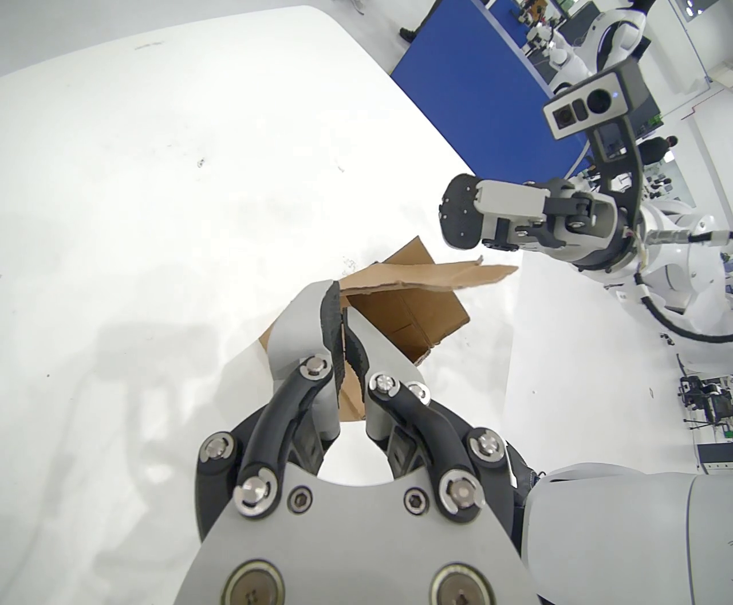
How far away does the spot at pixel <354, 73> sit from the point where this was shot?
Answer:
16.7 inches
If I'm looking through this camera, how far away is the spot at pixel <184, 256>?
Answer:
8.1 inches
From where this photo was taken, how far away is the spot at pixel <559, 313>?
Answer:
88.3 inches
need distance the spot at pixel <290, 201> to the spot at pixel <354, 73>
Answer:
12.3 inches
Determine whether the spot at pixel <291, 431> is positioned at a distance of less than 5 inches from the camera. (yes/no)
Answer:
yes
